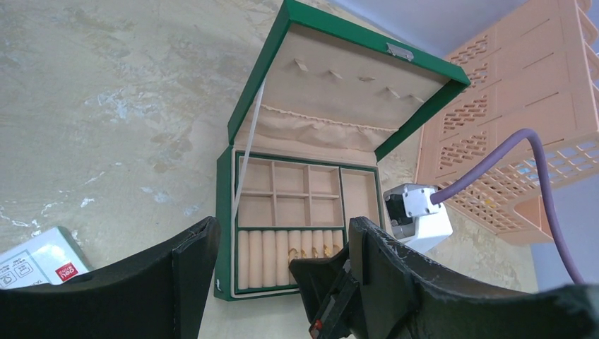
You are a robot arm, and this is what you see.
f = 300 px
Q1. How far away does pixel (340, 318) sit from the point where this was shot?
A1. Roughly 9.7 inches.

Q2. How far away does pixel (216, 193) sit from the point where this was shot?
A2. Roughly 15.1 inches.

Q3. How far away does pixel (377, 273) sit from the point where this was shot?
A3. Roughly 4.2 inches.

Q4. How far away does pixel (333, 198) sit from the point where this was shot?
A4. Roughly 16.5 inches.

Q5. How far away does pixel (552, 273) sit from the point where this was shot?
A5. Roughly 27.9 inches.

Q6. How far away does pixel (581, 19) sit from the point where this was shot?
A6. Roughly 18.1 inches.

